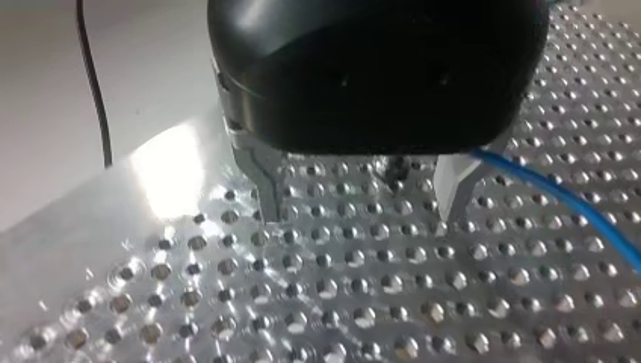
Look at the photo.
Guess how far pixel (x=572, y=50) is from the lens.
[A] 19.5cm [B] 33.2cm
B
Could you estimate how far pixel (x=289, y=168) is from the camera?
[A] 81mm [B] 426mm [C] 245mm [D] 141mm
C
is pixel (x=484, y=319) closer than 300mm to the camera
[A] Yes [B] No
A
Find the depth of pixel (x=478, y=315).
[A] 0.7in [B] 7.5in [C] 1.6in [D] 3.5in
B
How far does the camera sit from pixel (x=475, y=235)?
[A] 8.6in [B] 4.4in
A
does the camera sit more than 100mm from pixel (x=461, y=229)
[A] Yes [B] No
A
